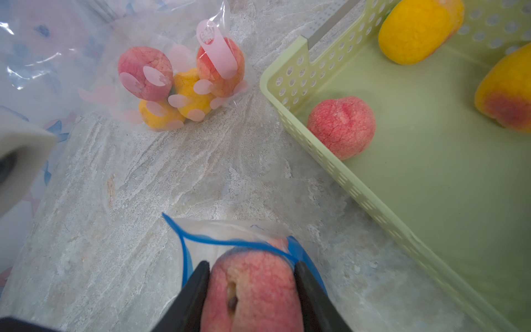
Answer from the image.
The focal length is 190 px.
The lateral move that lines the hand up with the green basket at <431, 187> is 18.4 centimetres to the right.
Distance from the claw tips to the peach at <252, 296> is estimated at 1.5 centimetres.
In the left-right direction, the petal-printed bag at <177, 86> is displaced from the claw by 9.4 centimetres to the left.
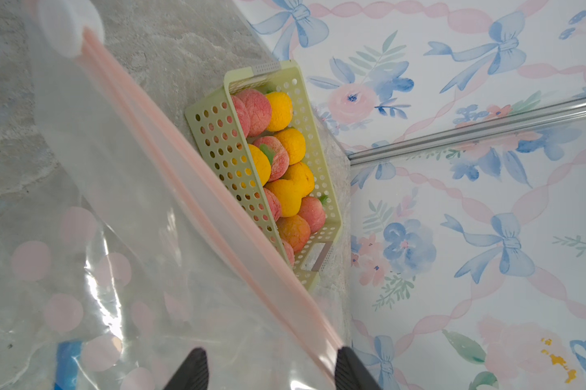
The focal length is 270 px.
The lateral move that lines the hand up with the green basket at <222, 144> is 6.0 centimetres to the left.
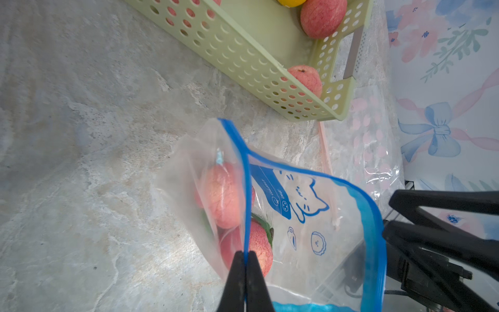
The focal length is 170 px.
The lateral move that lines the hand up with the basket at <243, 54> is 0.3 centimetres to the left.
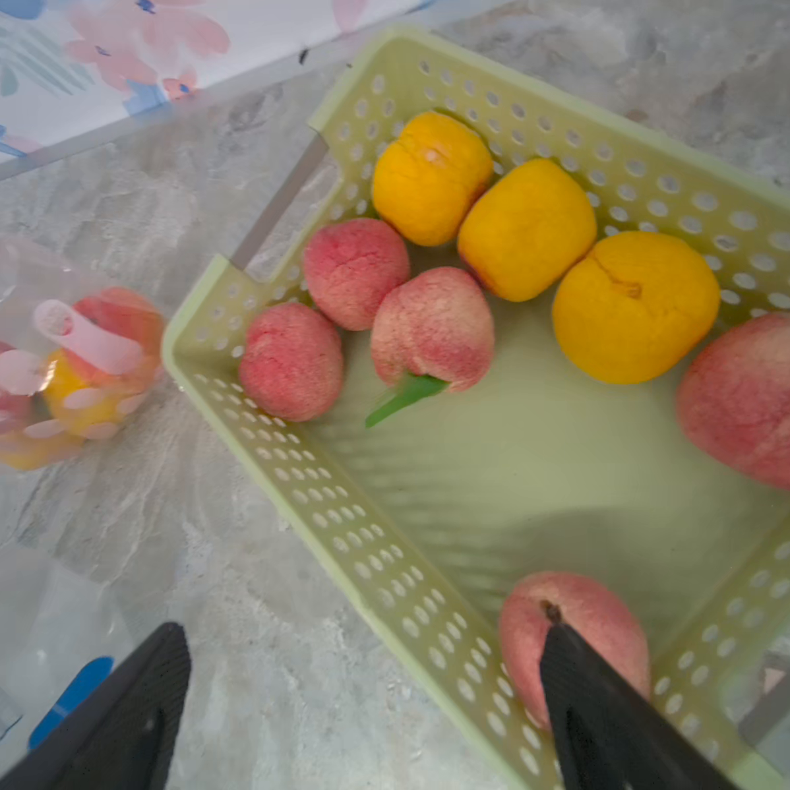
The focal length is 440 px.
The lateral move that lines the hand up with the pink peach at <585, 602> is 9.1 centimetres to the right.
